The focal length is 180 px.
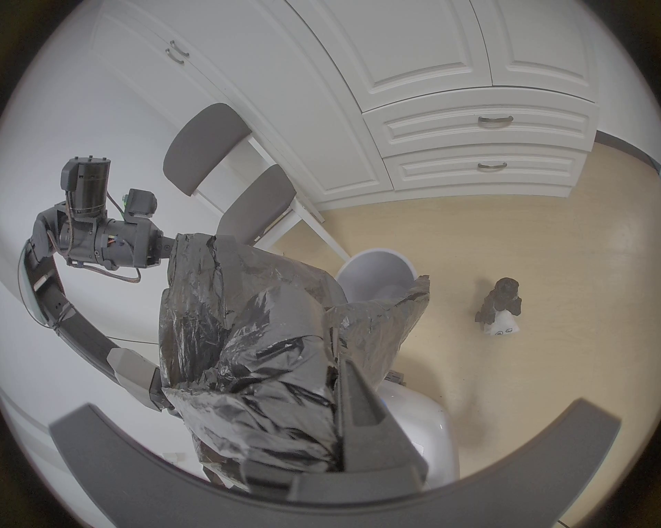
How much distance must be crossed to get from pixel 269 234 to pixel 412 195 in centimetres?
64.1

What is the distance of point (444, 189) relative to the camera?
642 millimetres

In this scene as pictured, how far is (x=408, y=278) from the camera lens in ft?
1.48

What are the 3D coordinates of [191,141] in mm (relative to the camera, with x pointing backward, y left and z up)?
(-484, 529, 469)

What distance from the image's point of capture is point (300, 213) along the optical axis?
1.665 ft

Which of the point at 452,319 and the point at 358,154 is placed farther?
the point at 358,154

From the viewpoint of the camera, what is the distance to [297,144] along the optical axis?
2.080 ft

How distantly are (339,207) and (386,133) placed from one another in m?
0.51

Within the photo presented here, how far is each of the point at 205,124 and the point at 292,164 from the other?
0.41 meters

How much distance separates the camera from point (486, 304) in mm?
385

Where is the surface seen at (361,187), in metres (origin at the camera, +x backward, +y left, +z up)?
(-0.780, -0.142, 0.359)

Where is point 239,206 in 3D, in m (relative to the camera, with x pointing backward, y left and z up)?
(-0.635, 0.359, 0.229)

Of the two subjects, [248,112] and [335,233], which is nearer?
[248,112]

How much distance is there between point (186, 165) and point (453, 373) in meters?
1.19

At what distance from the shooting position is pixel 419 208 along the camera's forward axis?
726 millimetres

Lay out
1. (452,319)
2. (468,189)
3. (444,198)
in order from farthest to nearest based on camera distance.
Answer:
(444,198)
(468,189)
(452,319)

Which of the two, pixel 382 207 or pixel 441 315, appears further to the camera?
pixel 382 207

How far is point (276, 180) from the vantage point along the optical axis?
55.7 cm

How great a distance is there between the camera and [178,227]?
2.719ft

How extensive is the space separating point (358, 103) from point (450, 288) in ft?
2.19

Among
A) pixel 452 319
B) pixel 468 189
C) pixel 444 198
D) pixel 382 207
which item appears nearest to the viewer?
pixel 452 319

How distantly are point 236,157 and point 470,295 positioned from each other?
116.5 centimetres

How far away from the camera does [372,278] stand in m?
0.58
